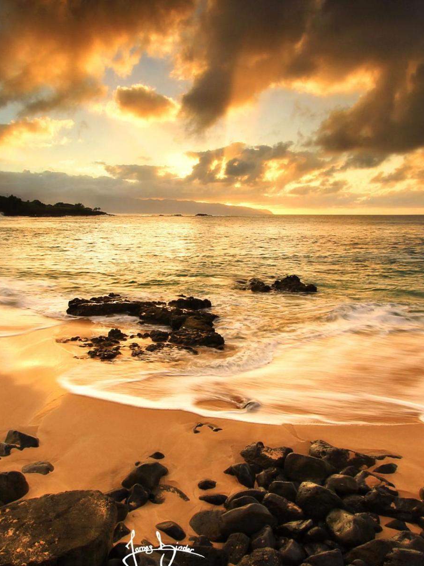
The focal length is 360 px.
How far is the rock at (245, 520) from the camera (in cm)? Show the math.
Edges: (221, 532), (273, 516)
Actual span ≈ 35.6 cm
Apparent span = √((273 − 221)² + (532 − 516)²) = 54 px
Distance from the camera = focal length × actual span ÷ apparent span = 360 × 35.6 ÷ 54 = 237.3 cm
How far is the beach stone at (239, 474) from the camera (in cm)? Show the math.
Edges: (227, 468), (253, 486)
Actual span ≈ 26.3 cm
Apparent span = √((253 − 227)² + (486 − 468)²) = 32 px
Distance from the camera = focal length × actual span ÷ apparent span = 360 × 26.3 ÷ 32 = 295.9 cm
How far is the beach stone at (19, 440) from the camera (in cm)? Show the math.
Edges: (6, 434), (39, 446)
Actual span ≈ 32.4 cm
Apparent span = √((39 − 6)² + (446 − 434)²) = 35 px
Distance from the camera = focal length × actual span ÷ apparent span = 360 × 32.4 ÷ 35 = 333.3 cm
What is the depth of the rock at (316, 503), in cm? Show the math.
Edges: (295, 502), (342, 503)
Actual span ≈ 32.2 cm
Apparent span = √((342 − 295)² + (503 − 502)²) = 47 px
Distance from the camera = focal length × actual span ÷ apparent span = 360 × 32.2 ÷ 47 = 246.6 cm
